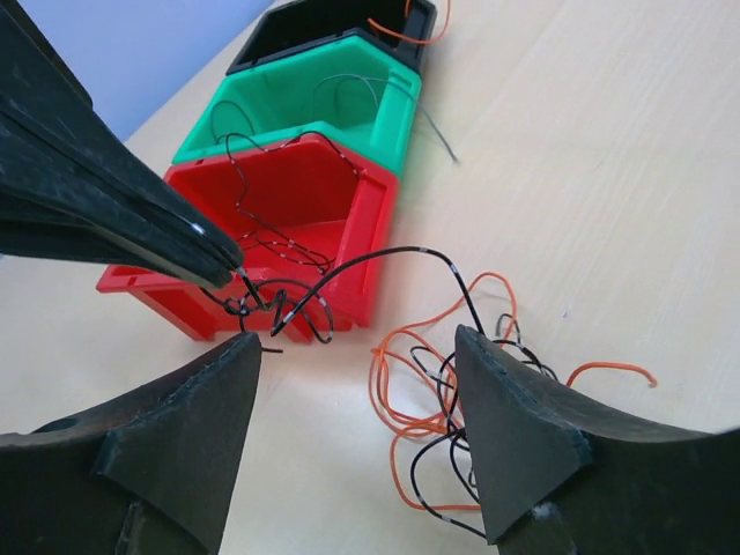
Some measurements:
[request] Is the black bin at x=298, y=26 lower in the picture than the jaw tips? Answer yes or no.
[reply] No.
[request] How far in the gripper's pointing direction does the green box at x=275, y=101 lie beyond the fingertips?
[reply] About 322 millimetres, forward only.
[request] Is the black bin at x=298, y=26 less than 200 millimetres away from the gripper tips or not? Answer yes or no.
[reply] No
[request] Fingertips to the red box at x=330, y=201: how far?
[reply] About 217 millimetres from the red box at x=330, y=201.
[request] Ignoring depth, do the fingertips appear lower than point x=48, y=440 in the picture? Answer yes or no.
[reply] No.
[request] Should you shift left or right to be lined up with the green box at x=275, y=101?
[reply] For the green box at x=275, y=101, it's left.
